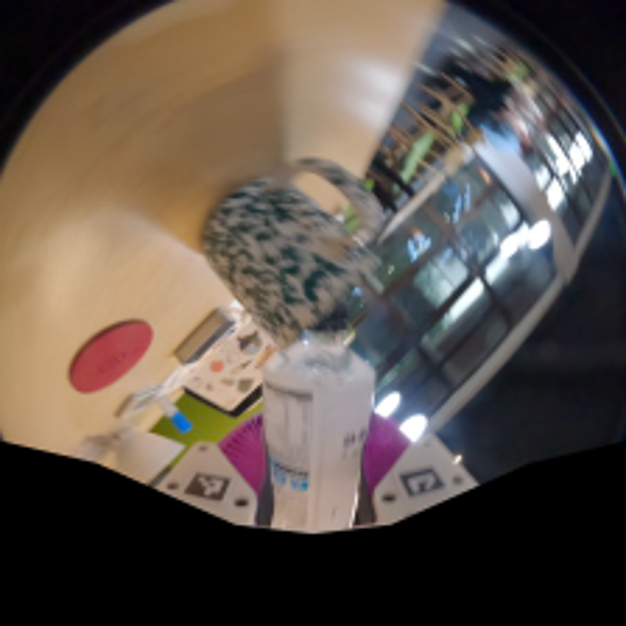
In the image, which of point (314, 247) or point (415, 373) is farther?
point (415, 373)

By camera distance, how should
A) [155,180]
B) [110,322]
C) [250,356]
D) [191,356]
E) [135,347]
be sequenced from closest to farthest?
[155,180], [110,322], [135,347], [191,356], [250,356]

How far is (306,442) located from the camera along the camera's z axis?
9.4 centimetres

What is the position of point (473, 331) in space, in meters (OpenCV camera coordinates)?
(2.195, 0.269, 2.841)

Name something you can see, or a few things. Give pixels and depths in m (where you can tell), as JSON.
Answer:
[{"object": "red coaster", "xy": [113, 353], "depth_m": 0.158}, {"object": "clear bottle", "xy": [314, 420]}, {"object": "patterned mug", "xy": [294, 247], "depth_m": 0.136}, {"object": "wooden table", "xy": [127, 169]}]

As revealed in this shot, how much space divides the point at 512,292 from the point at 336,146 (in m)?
3.999

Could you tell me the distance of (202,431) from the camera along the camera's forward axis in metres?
1.040

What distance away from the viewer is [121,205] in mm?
80

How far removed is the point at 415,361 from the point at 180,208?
313.6 cm

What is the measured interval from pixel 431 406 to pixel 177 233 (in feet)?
11.408

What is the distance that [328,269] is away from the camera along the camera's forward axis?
131mm

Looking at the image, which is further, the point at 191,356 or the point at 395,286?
the point at 395,286

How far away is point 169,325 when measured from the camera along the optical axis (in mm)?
232

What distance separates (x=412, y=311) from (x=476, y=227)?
1626mm

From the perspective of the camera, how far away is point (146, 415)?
1.302 feet

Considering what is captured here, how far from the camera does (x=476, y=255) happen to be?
276.7 cm

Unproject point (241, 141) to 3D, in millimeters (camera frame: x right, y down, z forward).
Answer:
(-44, -102, 115)

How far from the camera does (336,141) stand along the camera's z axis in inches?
7.58
